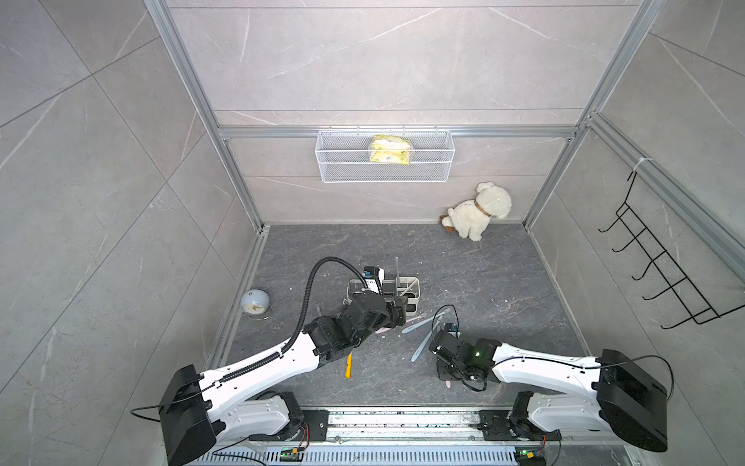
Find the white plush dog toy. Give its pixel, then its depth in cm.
(471, 218), 111.3 cm
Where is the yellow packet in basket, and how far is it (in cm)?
(387, 148), 89.1 cm
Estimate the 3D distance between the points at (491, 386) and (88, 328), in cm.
96.3
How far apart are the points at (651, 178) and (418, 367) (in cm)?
77.2
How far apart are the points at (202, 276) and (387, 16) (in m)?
0.88
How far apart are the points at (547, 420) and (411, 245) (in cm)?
70.9
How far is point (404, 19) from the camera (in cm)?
71.4
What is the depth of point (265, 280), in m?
1.05
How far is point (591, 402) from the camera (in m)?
0.46
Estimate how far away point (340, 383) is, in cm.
82.4
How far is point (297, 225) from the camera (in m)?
1.24
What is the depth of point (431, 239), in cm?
117.8
